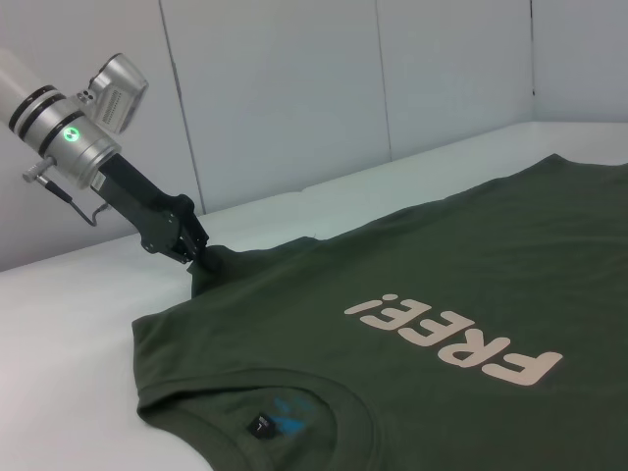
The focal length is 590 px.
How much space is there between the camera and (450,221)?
69.7cm

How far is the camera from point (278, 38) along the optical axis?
96.5 centimetres

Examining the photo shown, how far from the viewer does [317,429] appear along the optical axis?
1.126ft

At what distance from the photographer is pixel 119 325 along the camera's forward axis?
0.56 metres

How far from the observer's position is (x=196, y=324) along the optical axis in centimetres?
50.9

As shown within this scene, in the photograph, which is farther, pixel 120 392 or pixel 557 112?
pixel 557 112

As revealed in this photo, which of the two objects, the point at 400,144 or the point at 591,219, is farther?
the point at 400,144

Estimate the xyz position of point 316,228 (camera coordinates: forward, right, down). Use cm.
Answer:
(76.4, -0.4, -1.2)

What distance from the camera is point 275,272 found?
599 mm

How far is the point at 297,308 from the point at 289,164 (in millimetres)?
538

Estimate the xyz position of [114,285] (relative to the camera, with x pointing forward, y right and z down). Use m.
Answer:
(0.667, -0.229, 0.053)

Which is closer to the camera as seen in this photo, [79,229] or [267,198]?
[79,229]

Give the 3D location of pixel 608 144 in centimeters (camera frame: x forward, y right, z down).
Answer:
(97.3, 46.8, -15.1)

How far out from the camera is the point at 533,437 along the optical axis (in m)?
0.31

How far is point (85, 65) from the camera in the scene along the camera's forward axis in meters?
0.82

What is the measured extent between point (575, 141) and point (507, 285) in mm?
632

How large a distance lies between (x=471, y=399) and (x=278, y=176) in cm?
70.7

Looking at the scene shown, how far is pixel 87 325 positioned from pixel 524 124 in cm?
103.2

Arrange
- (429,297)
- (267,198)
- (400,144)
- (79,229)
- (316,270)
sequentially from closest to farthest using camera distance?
(429,297), (316,270), (79,229), (267,198), (400,144)

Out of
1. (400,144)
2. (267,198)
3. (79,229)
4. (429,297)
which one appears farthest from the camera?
(400,144)

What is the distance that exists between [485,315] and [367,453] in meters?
0.18

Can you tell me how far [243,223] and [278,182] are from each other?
0.19 m

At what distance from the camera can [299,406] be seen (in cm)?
36.8
